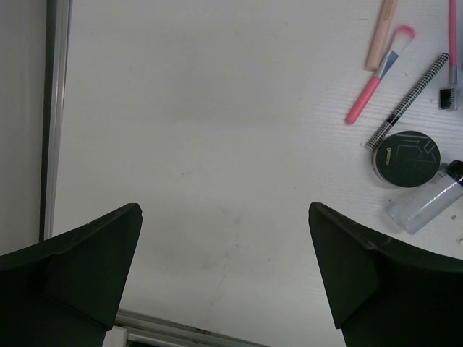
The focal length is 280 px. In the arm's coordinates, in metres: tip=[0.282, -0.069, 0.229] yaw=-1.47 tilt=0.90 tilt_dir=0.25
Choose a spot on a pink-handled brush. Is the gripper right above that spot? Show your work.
Pink-handled brush: at (404, 36)
Where the gripper would land: (261, 189)
Gap right in the image ≈ 0.167 m
Gap up in the image ≈ 0.176 m
Image right, in the arm's axes = (cos(yaw), sin(yaw)) = (cos(-1.47), sin(-1.47)) = (0.101, -0.995)
Image up, in the arm's axes = (-sin(yaw), cos(yaw)) = (0.995, 0.101)
Move = gap right * image right + gap up * image up = 0.167 * (0.101, -0.995) + 0.176 * (0.995, 0.101) = (0.192, -0.148) m
Goal = tip + move = (0.282, -0.069) + (0.192, -0.148) = (0.474, -0.217) m
Length of the move = sqrt(0.192^2 + (-0.148)^2) = 0.242 m
Lined up (within 0.02 m)? 0.242 >= 0.02, so no
